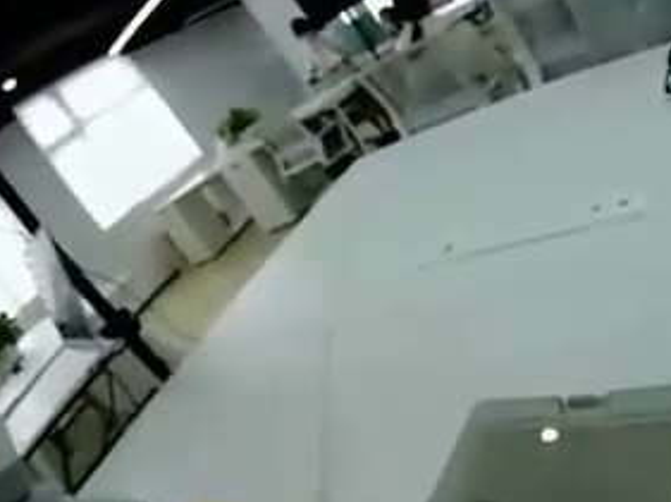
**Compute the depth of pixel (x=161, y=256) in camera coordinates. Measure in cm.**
521.2 centimetres

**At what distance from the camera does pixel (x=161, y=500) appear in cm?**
50.9 centimetres

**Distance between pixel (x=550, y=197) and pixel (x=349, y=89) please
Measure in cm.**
320.1 centimetres

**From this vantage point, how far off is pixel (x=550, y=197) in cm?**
58.3 centimetres

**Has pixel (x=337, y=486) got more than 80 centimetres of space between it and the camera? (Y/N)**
N

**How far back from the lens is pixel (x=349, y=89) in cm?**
358.0 centimetres

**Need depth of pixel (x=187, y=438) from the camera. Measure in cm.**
60.2 centimetres

